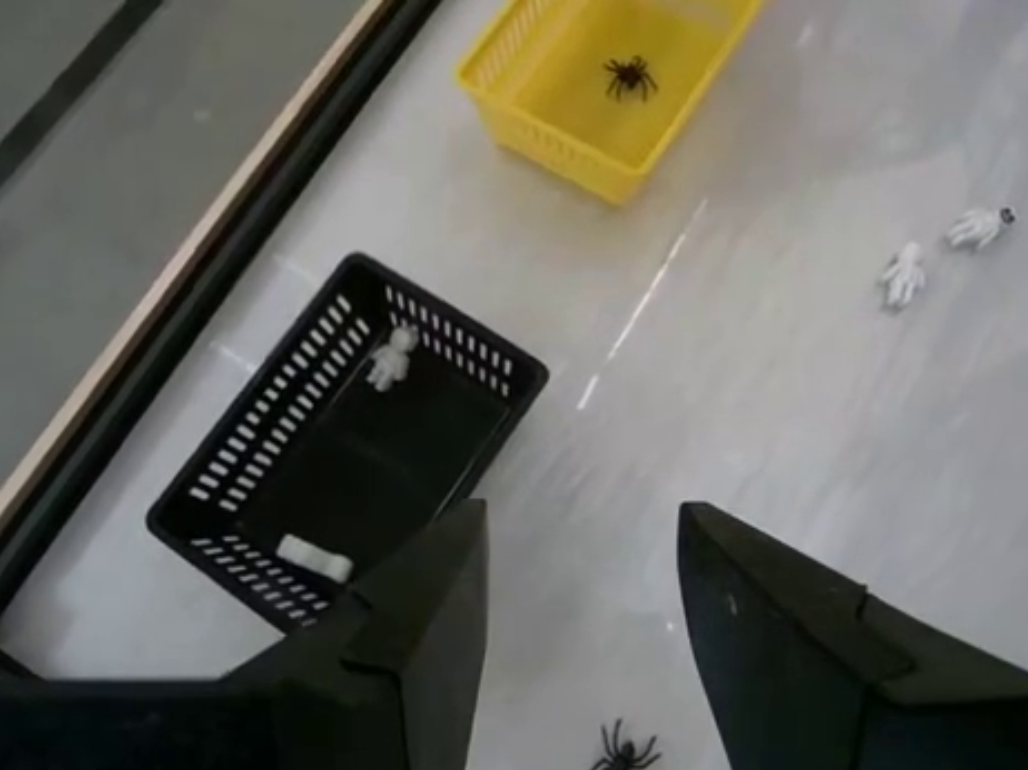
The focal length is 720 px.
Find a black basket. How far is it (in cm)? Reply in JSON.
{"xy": [332, 464], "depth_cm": 36.5}
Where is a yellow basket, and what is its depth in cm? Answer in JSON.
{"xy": [530, 76], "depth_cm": 41.5}
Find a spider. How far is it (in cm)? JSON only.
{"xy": [619, 766], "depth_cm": 32.6}
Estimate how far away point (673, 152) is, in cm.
40.9
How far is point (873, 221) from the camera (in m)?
0.390
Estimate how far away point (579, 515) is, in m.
0.358
